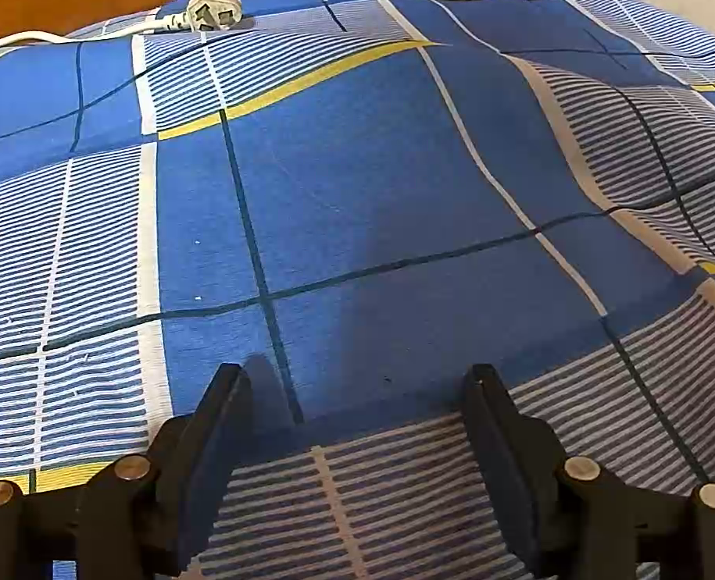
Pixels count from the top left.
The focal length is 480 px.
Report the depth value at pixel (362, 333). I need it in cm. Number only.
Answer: 13.7
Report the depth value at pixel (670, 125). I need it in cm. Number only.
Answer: 17.0
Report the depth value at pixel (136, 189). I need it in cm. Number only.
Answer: 17.8
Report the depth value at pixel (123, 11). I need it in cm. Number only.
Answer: 33.5
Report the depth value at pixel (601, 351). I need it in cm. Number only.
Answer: 13.1
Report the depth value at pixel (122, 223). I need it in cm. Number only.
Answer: 16.6
